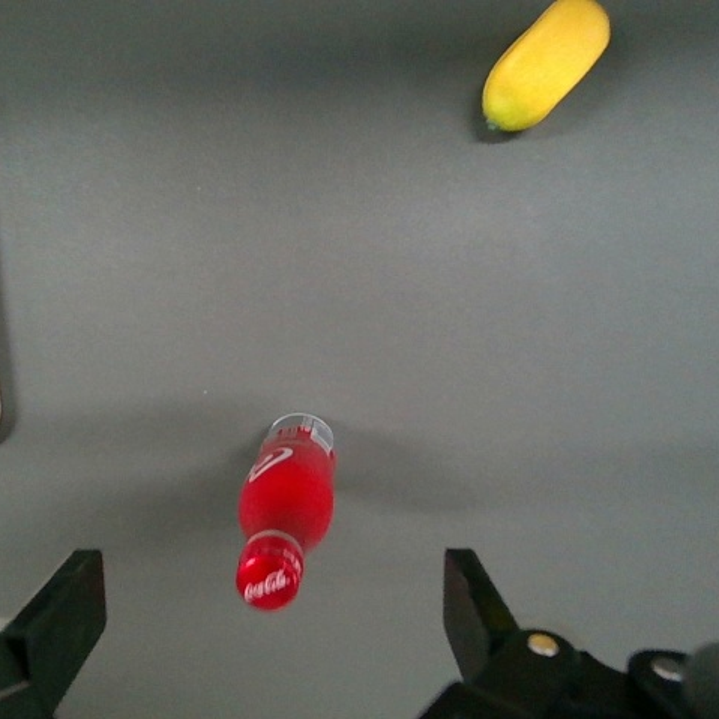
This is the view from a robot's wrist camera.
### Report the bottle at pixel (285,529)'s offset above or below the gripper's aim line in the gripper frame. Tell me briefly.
The gripper should go 1.6 inches down.

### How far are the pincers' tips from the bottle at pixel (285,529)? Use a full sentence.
From the end effector fingertips to the bottle at pixel (285,529) it is 4.8 inches.

